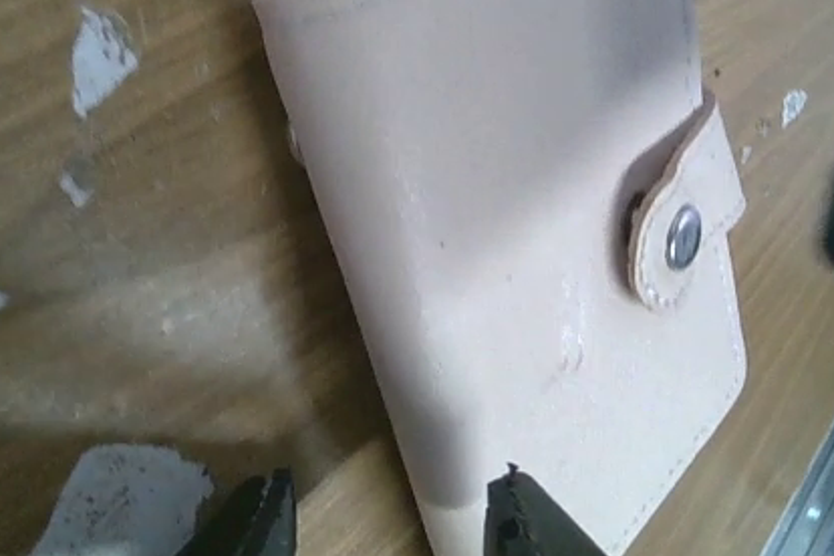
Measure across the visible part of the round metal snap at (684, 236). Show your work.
Physical size ≈ 1.0 cm
Opposite edges: (681, 271), (687, 203)
Apparent size = √((687 - 681)² + (271 - 203)²) = 68 px
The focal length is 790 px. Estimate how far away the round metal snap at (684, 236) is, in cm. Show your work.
Depth = focal length · physical size / apparent size = 790 · 1.0 / 68 = 11.6 cm
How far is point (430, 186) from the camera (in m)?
0.086
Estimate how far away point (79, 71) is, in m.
0.073
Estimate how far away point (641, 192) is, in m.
0.118
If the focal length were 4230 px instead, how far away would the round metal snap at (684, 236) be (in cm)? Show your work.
Depth = focal length · physical size / apparent size = 4230 · 1.0 / 68 = 62.2 cm
